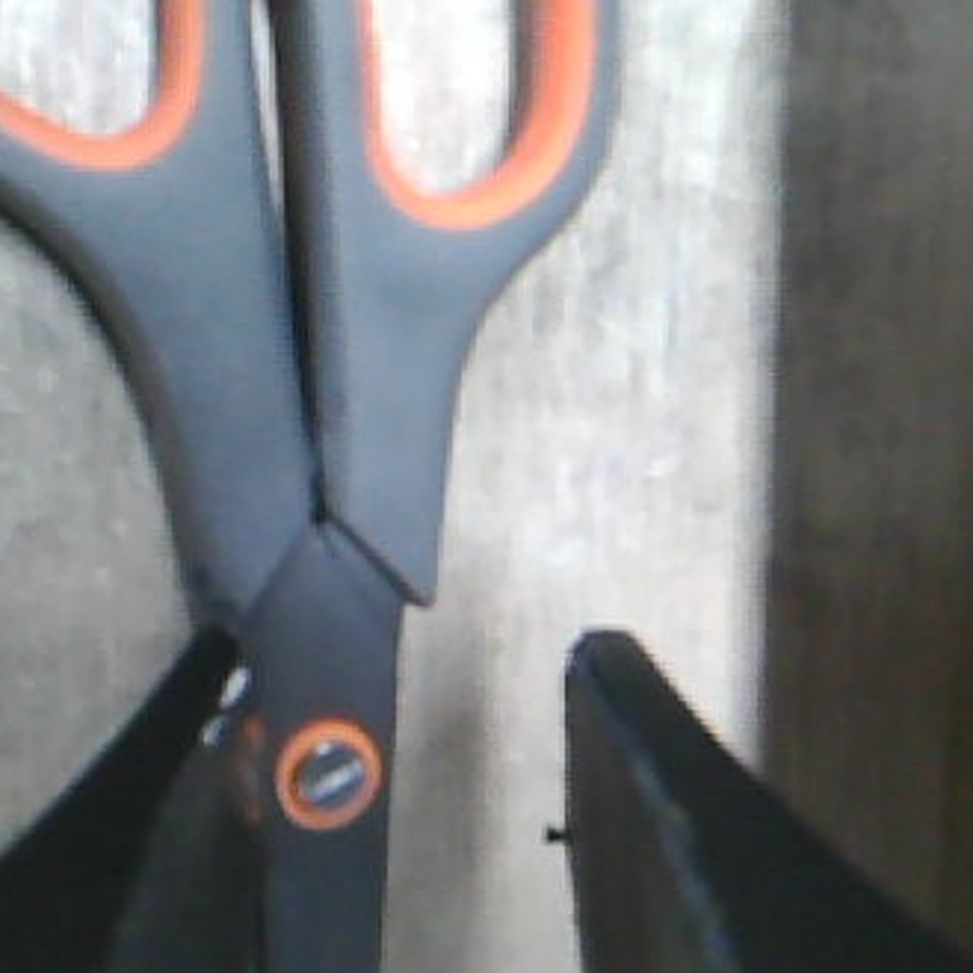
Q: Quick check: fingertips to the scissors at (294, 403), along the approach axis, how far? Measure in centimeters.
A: 2.6 centimeters more.
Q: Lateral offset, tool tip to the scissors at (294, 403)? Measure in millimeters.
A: 15 millimeters left, approximately.
